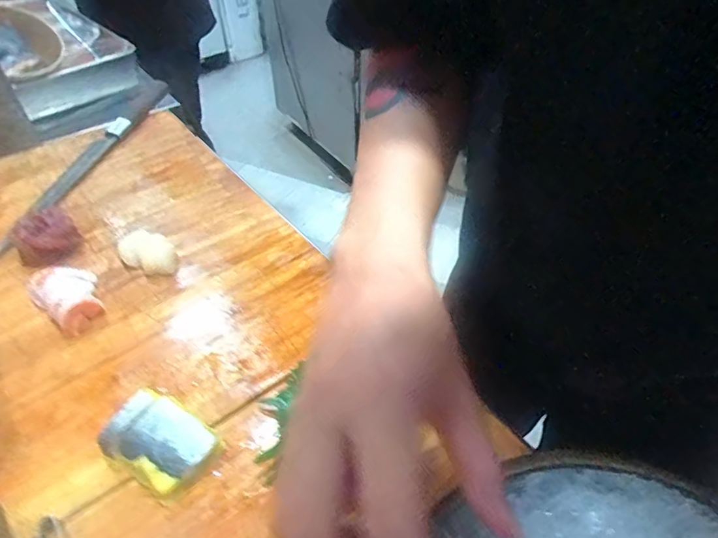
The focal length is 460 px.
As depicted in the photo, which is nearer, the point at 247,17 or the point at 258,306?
the point at 258,306

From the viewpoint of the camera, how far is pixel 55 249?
442 mm

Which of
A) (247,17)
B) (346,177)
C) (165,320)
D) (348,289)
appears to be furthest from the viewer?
(247,17)

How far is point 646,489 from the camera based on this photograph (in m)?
0.241

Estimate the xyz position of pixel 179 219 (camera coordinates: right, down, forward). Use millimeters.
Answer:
(-195, -54, 500)

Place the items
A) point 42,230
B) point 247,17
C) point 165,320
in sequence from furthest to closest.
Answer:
point 247,17
point 42,230
point 165,320

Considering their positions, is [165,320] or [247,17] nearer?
[165,320]

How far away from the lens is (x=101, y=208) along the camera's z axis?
0.511 meters

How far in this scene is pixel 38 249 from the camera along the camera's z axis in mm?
431

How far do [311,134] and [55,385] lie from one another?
1847 millimetres

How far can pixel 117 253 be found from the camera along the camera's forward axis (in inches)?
17.86

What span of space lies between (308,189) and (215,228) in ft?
5.217

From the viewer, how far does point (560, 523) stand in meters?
0.233

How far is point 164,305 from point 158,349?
0.049 metres

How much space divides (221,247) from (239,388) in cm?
16.9

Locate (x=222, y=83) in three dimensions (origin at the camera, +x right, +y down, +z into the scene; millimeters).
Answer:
(-788, -1067, 2643)

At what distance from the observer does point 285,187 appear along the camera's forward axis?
2028 mm

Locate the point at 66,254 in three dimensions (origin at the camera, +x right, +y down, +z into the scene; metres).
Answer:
(-0.289, -0.014, 0.453)

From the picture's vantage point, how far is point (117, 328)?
1.295 ft

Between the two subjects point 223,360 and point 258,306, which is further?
point 258,306

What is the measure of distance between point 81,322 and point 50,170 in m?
0.278

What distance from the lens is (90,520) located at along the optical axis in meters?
0.287

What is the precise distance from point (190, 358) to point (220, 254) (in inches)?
4.89
